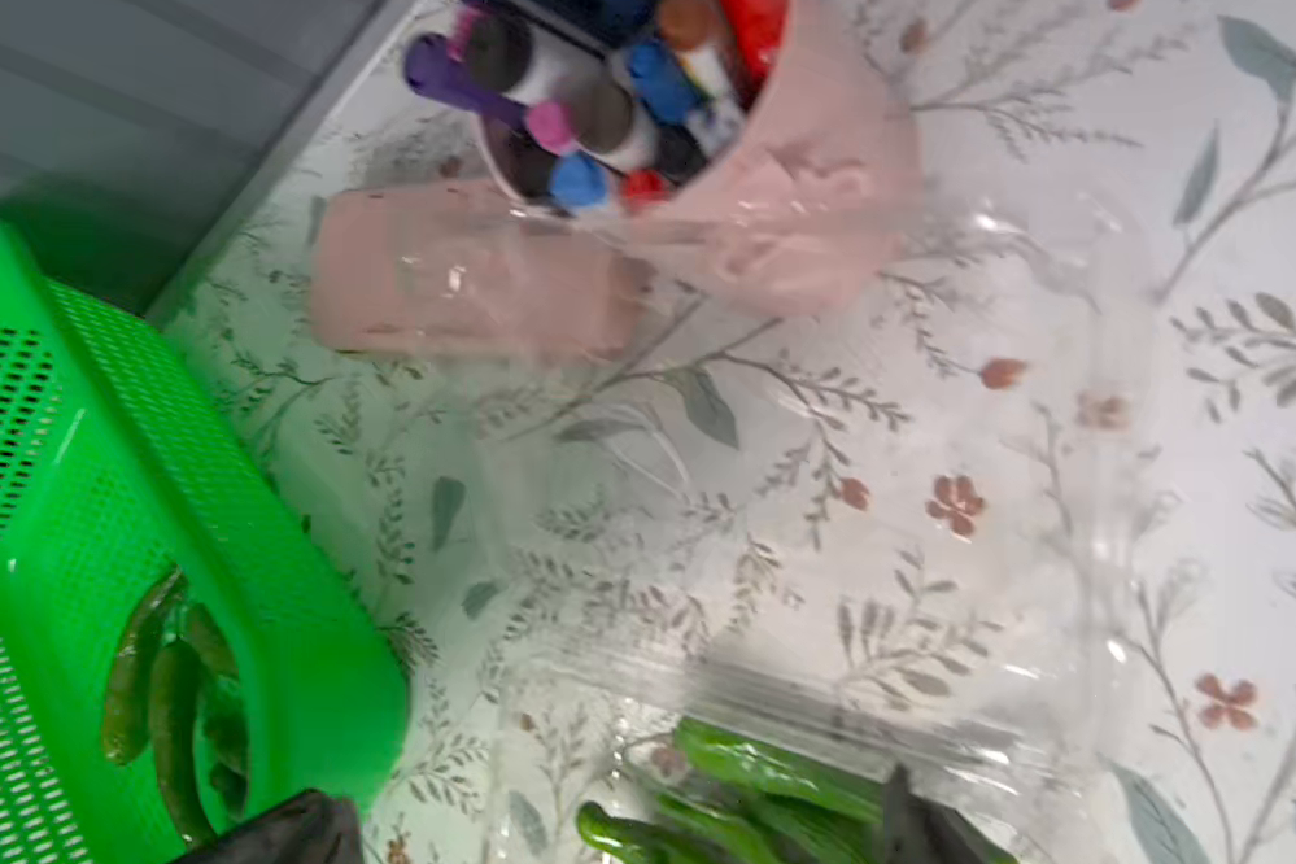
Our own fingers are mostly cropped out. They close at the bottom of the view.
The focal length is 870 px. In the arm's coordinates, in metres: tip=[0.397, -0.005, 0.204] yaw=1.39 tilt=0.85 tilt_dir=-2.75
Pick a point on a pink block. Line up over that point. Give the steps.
Pink block: pixel (483, 276)
Where the gripper would land: (991, 672)
Offset right in the image ≈ -0.171 m
Offset up in the image ≈ 0.130 m
Image right, in the arm's axes = (cos(yaw), sin(yaw)) = (cos(1.39), sin(1.39)) = (0.180, 0.984)
Image up, in the arm's axes = (-sin(yaw), cos(yaw)) = (-0.984, 0.180)
Move = offset right * image right + offset up * image up = -0.171 * (0.180, 0.984) + 0.130 * (-0.984, 0.180) = (-0.159, -0.145) m
New position = tip + move = (0.397, -0.005) + (-0.159, -0.145) = (0.238, -0.150) m
Length of the move = sqrt((-0.159)^2 + (-0.145)^2) = 0.215 m
Lined up to begin with (within 0.02 m)? 0.215 >= 0.02, so no
